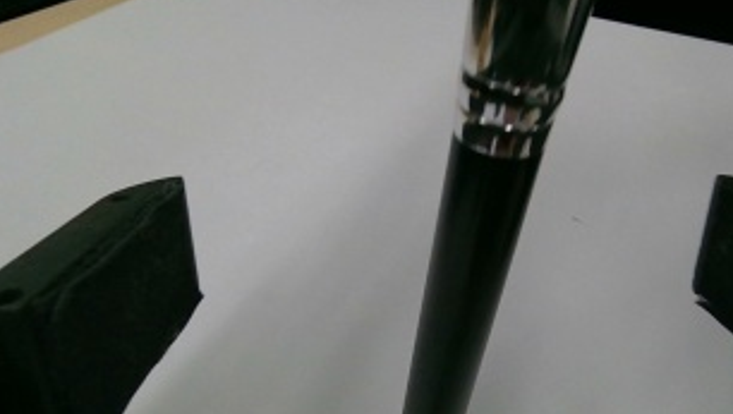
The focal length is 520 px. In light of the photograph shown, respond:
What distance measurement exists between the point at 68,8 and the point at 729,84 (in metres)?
0.555

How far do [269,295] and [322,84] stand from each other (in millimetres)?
177

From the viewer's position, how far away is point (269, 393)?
18.4 cm

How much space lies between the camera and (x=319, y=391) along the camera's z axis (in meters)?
0.185

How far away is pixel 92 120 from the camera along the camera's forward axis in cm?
30.8

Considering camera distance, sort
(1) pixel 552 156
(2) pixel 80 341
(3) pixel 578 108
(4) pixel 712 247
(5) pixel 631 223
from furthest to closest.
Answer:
1. (3) pixel 578 108
2. (1) pixel 552 156
3. (5) pixel 631 223
4. (4) pixel 712 247
5. (2) pixel 80 341

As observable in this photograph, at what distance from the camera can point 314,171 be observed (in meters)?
0.278

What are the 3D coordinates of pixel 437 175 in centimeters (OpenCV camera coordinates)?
(3.8, -1.7, 27.8)

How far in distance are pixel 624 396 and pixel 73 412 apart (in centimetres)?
17.9

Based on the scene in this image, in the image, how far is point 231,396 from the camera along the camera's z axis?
0.602 feet

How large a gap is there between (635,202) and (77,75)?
347 millimetres

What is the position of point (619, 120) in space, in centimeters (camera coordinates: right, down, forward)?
(16.4, -5.6, 32.3)

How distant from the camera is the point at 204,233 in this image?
24.2 cm

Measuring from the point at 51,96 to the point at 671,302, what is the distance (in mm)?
357

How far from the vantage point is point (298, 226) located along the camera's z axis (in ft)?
0.809

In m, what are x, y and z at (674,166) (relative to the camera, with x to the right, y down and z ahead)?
(0.180, -0.024, 0.288)

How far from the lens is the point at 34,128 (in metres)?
0.301

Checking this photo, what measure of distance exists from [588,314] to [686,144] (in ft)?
0.544

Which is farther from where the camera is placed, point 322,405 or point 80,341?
point 322,405

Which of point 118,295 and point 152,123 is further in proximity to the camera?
point 152,123

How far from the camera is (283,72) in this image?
1.173ft

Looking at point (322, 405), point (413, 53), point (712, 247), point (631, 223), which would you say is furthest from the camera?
point (413, 53)

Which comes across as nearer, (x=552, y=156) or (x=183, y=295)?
(x=183, y=295)
